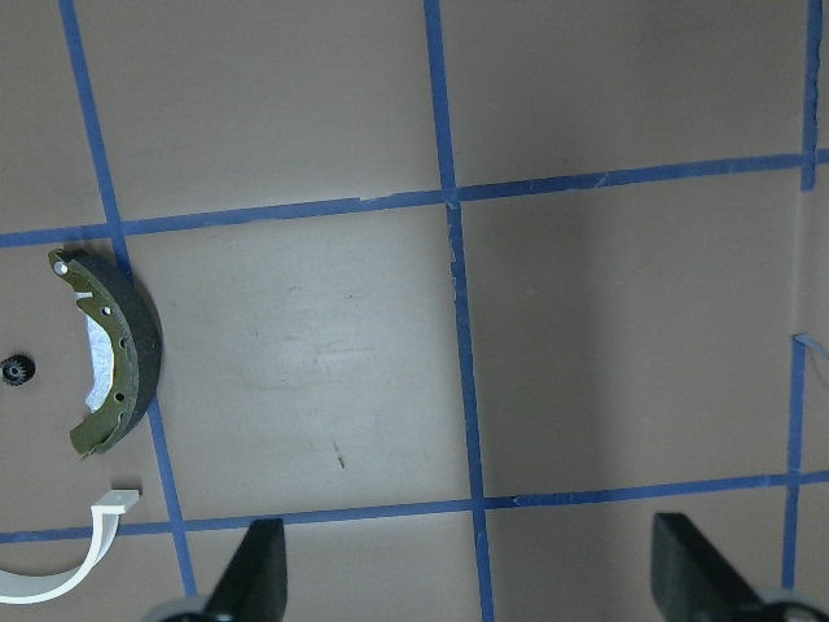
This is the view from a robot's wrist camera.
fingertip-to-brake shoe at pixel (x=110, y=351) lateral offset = left: 9.3 inches
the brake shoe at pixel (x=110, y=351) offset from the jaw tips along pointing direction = 10.8 inches
